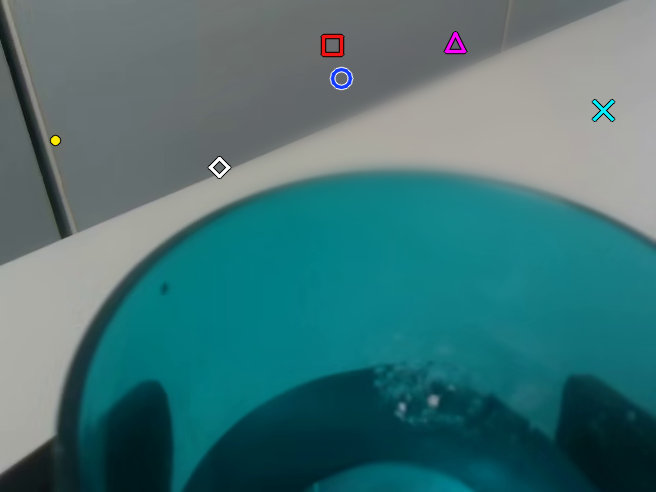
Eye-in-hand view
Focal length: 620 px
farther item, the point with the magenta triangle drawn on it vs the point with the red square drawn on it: point with the magenta triangle drawn on it
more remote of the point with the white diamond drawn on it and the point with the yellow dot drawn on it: point with the white diamond drawn on it
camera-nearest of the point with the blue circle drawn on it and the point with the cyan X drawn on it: point with the cyan X drawn on it
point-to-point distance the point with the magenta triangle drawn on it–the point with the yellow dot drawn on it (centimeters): 31
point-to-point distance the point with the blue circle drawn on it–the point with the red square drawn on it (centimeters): 3
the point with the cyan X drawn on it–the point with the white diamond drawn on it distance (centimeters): 25
